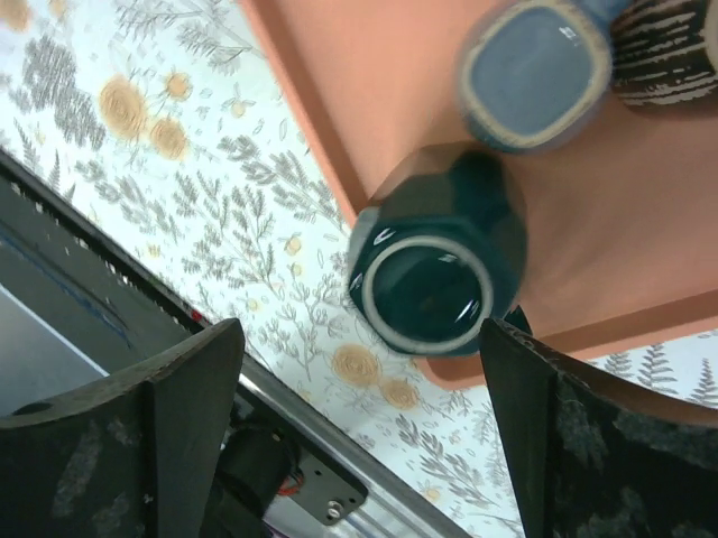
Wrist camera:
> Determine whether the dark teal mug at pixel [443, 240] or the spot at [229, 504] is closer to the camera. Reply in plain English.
The nearer to the camera, of the dark teal mug at pixel [443, 240] and the spot at [229, 504], is the dark teal mug at pixel [443, 240].
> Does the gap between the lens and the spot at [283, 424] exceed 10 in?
Yes
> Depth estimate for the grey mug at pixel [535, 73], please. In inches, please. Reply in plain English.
The grey mug at pixel [535, 73] is at a depth of 5.7 in.
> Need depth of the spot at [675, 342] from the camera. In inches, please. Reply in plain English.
From the viewpoint of this photo, the spot at [675, 342] is 10.5 in away.
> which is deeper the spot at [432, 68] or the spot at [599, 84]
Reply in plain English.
Between the spot at [599, 84] and the spot at [432, 68], the one that lies farther from the camera is the spot at [432, 68].
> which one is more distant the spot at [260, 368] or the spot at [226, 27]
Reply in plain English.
For the spot at [260, 368] versus the spot at [226, 27], the deeper object is the spot at [260, 368].
